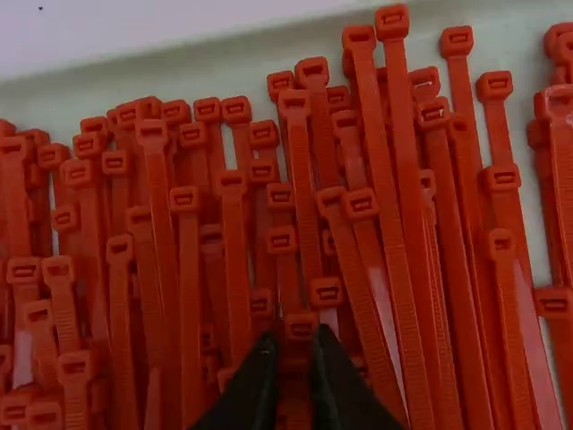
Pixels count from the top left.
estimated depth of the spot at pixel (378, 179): 0.098 metres
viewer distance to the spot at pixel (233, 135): 0.116 metres
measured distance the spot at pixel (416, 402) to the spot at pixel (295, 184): 0.066 metres
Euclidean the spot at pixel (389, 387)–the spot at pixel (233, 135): 0.088 metres
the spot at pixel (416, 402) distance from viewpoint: 0.088 metres
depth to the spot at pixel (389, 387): 0.090 metres
